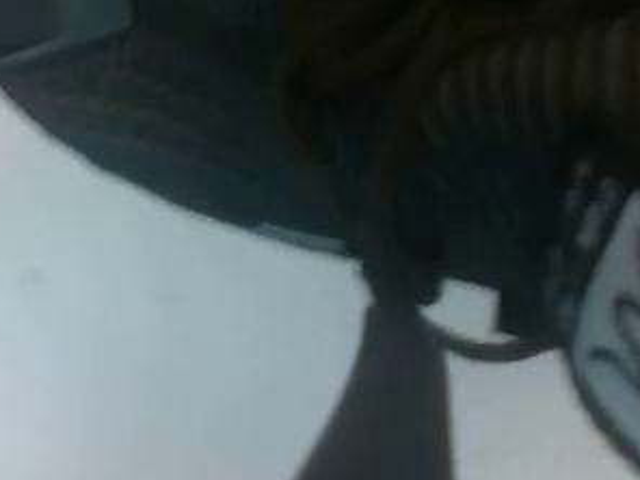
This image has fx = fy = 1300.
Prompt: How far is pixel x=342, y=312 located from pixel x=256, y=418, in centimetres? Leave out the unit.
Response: 5.3

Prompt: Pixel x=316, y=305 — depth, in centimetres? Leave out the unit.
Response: 47.6

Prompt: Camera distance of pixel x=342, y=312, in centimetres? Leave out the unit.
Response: 47.0

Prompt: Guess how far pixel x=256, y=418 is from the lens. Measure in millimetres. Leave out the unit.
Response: 486

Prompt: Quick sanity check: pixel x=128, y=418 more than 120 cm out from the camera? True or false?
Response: False.

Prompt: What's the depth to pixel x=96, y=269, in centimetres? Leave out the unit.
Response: 52.5

